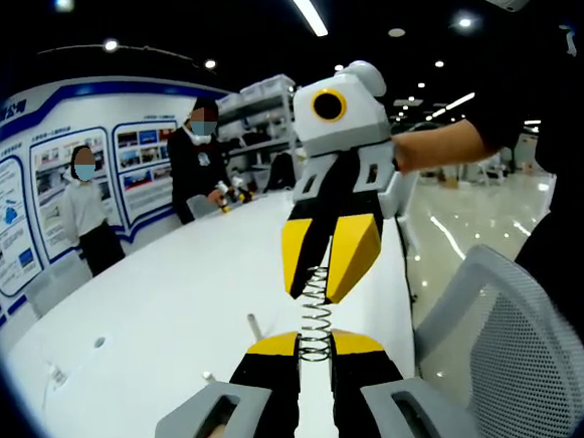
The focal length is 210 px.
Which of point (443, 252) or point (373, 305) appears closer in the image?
point (373, 305)

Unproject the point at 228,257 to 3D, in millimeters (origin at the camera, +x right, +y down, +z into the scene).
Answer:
(-200, 119, 643)

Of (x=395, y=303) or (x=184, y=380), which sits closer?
(x=184, y=380)

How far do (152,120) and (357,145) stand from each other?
8.970ft

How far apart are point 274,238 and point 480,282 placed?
63.4 centimetres

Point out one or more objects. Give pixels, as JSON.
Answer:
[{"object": "mesh chair", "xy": [513, 329]}, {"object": "spring", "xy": [316, 311]}]

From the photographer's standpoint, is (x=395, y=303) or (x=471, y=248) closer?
(x=471, y=248)

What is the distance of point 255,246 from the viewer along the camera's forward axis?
2.272 ft

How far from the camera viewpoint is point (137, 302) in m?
0.44

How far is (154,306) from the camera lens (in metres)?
0.42

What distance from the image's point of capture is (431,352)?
211mm

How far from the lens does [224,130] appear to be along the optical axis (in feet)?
9.97

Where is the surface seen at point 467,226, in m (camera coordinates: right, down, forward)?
(2.286, 0.059, 2.086)

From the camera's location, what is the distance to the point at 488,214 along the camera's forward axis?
7.397 feet

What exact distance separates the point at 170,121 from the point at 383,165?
2.90m

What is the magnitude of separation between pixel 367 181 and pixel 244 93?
103.22 inches

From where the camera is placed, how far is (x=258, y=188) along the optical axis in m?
2.47

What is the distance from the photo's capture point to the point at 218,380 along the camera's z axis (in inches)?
8.84
